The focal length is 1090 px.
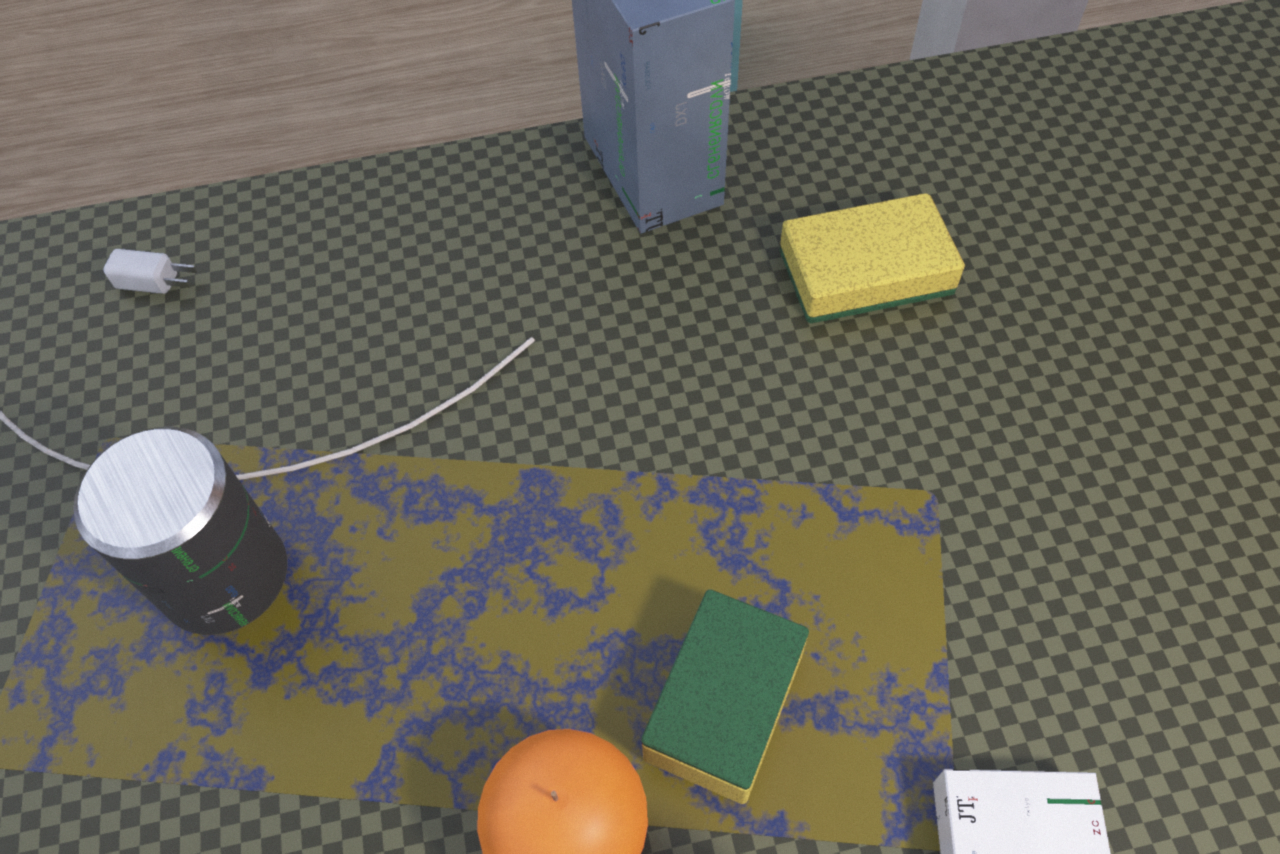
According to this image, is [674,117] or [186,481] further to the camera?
[674,117]

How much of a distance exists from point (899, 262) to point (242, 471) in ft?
1.416

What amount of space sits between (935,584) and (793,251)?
23.4cm

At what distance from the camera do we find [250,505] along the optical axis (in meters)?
0.578

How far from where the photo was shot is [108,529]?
20.68 inches

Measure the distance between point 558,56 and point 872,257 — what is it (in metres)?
1.571

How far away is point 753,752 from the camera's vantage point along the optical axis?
533 millimetres

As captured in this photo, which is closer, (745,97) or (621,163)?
(621,163)

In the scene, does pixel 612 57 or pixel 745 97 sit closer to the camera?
pixel 612 57

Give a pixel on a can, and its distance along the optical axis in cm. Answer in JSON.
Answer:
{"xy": [181, 530], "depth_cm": 52.4}

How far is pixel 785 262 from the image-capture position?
2.417 feet

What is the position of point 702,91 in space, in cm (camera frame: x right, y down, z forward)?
(3.9, -20.7, 67.3)

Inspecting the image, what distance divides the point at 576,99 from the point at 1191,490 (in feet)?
5.305

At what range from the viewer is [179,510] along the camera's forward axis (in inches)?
20.85

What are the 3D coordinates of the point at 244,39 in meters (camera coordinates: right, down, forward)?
(-0.786, -0.770, 2.170)

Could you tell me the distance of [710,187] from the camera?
74.9 cm

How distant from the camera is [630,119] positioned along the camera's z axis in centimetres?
68.0

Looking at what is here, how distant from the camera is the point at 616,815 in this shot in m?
0.492
